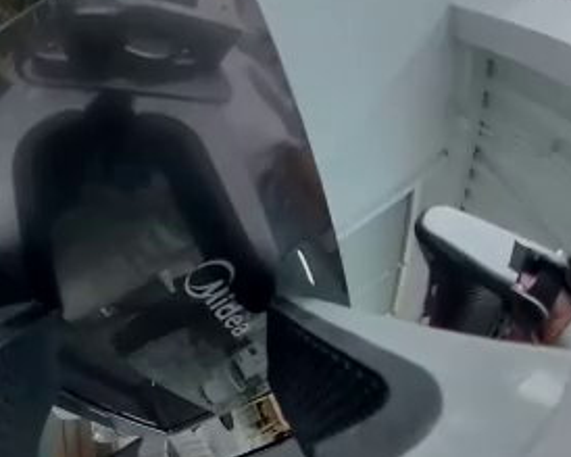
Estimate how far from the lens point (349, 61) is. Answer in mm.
~1356 millimetres

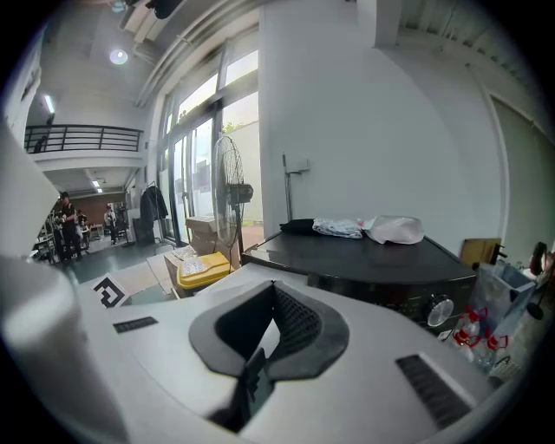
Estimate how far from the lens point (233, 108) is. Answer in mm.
~1585 millimetres

